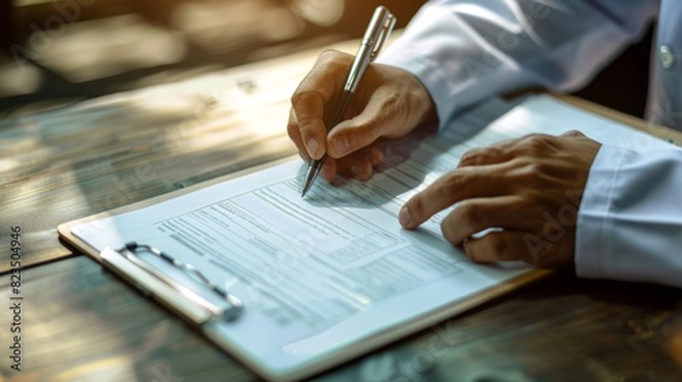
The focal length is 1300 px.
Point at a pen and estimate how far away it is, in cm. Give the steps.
Location: (355, 77)
Opposite edges: (302, 197), (386, 8)
Size in pixels = sqrt((386 - 302)^2 + (197 - 8)^2) = 207 px
Real size: about 15.1 cm
Distance = focal length * real size / size in pixels = 1300 * 15.1 / 207 = 94.8 cm
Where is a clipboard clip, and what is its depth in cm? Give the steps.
Location: (169, 287)
Opposite edges: (104, 250), (238, 315)
Size in pixels = sqrt((238 - 104)^2 + (315 - 250)^2) = 149 px
Real size: about 8.6 cm
Distance = focal length * real size / size in pixels = 1300 * 8.6 / 149 = 75.0 cm
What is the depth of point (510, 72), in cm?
104.9
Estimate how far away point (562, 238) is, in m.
0.789
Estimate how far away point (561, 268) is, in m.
0.788
